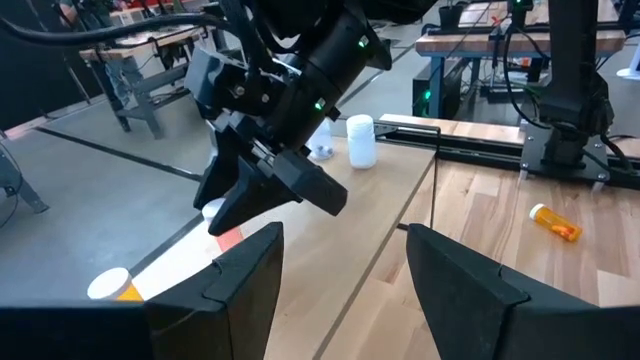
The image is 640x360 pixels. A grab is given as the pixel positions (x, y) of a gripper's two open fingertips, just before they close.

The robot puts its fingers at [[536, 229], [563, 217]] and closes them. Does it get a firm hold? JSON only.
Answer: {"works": true}

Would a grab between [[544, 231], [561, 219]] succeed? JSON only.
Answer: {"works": true}

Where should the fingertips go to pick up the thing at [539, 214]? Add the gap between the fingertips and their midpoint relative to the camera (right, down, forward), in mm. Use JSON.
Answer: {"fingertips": [[527, 209], [587, 241]], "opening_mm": 89, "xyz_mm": [347, 62, 477]}

